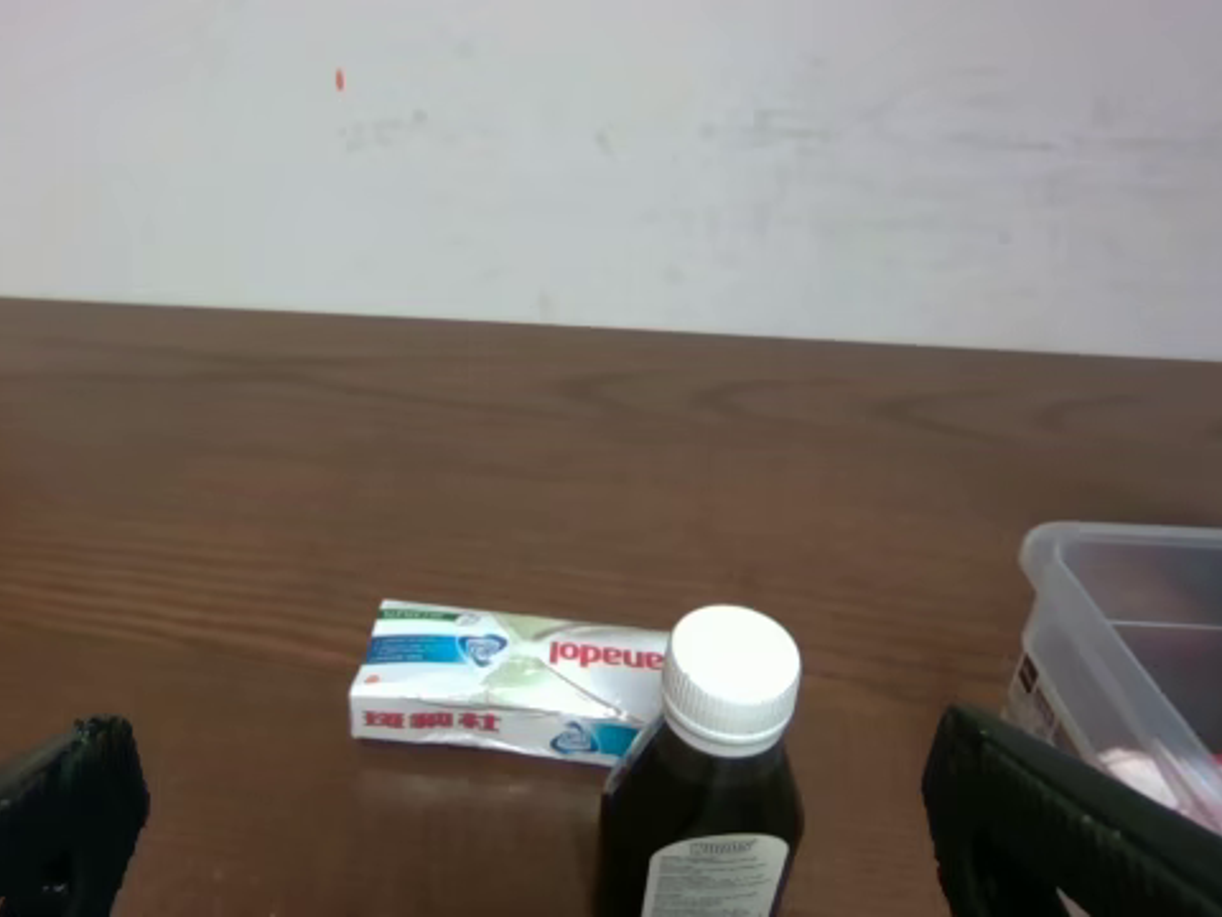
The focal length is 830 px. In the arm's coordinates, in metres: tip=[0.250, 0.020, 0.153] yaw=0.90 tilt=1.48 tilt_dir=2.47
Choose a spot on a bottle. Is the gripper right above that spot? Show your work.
Bottle: at (698, 803)
Where the gripper would land: below the picture
Gap right in the picture ~ 0.046 m
Gap up in the picture ~ 0.058 m
Picture right, in the arm's axes = (cos(yaw), sin(yaw)) = (cos(0.90), sin(0.90)) = (0.622, 0.783)
Picture up, in the arm's axes = (-sin(yaw), cos(yaw)) = (-0.783, 0.622)
Move = gap right * picture right + gap up * picture up = 0.046 * (0.622, 0.783) + 0.058 * (-0.783, 0.622) = (-0.017, 0.072) m
Target = tip + move = (0.250, 0.020) + (-0.017, 0.072) = (0.233, 0.092) m
Length of the move = sqrt((-0.017)**2 + 0.072**2) = 0.074 m
Lined up (within 0.02 m)? 0.074 >= 0.02, so no
